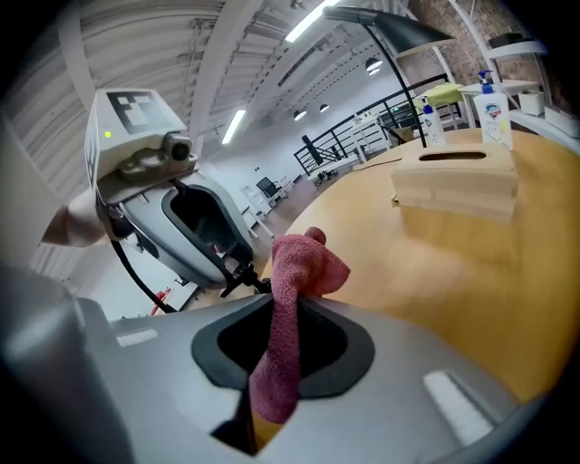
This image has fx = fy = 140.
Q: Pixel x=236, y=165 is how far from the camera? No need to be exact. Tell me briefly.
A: Pixel x=236, y=165 has a depth from the camera of 3822 millimeters.
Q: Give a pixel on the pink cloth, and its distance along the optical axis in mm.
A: x=304, y=264, 105 millimeters
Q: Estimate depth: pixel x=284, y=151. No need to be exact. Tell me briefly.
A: Looking through the camera, pixel x=284, y=151 is about 4518 millimeters away.
